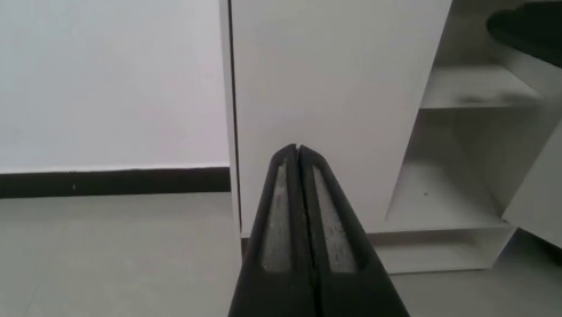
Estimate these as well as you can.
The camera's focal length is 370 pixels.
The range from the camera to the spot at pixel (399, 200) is 29.5 in.
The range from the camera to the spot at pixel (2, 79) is 28.3 in.
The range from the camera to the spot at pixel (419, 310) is 28.5 in.
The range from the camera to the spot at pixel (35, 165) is 32.7 in.
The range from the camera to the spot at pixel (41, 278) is 28.2 in.
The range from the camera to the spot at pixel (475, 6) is 29.1 in.
